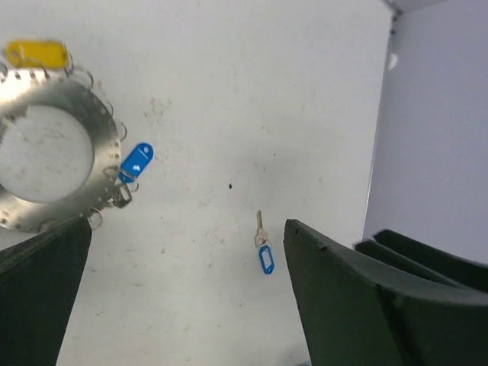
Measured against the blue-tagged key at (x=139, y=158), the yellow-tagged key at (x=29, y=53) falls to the left in the image.
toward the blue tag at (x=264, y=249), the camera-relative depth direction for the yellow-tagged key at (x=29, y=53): farther
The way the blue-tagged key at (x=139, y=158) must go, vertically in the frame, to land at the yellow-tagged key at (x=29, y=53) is up.
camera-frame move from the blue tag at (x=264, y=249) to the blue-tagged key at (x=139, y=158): 16.4 cm left, 12.5 cm up and 13.5 cm back
